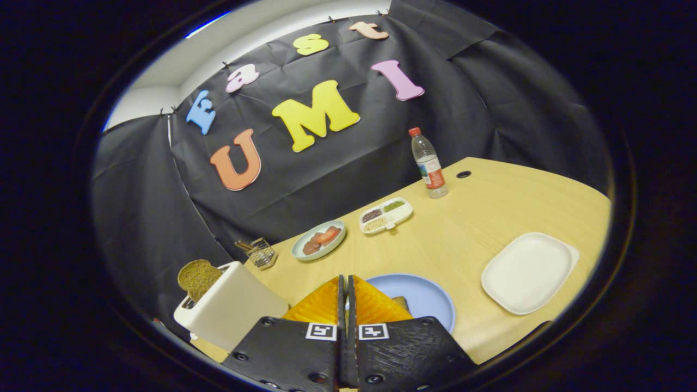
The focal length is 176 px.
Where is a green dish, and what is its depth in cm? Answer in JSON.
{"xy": [318, 241], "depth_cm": 53.8}
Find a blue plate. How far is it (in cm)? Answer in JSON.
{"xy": [422, 297], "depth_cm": 19.1}
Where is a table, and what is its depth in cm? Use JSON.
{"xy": [462, 228], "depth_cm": 30.4}
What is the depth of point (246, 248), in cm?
48.7
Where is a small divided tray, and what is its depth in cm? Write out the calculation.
Position in the image: (385, 215)
Endpoints: (360, 228), (410, 205)
Size in pixels = sqrt((410 - 360)^2 + (228 - 205)^2) = 55 px
Real size ≈ 16.9 cm
Depth = focal length * real size / size in pixels = 176 * 16.9 / 55 = 54.1 cm
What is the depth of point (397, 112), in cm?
71.3
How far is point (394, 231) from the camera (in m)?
0.44
